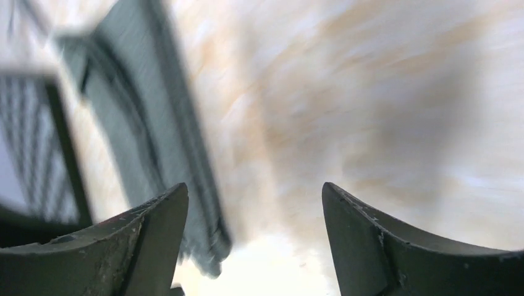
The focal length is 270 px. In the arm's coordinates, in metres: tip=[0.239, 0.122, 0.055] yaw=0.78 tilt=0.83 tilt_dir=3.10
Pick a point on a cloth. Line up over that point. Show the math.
Cloth: at (120, 58)
Where the gripper would land: (295, 164)
Gap right in the picture ≈ -0.203 m
Gap up in the picture ≈ 0.072 m
Picture right, in the arm's axes = (cos(yaw), sin(yaw)) = (cos(0.78), sin(0.78)) = (0.711, 0.703)
Picture up, in the arm's axes = (-sin(yaw), cos(yaw)) = (-0.703, 0.711)
Move = gap right * picture right + gap up * picture up = -0.203 * (0.711, 0.703) + 0.072 * (-0.703, 0.711) = (-0.195, -0.092) m
Target = tip + move = (0.239, 0.122) + (-0.195, -0.092) = (0.044, 0.030) m
Distance to move = sqrt((-0.195)^2 + (-0.092)^2) = 0.216 m
Lined up already (within 0.02 m)? 0.216 >= 0.02, so no
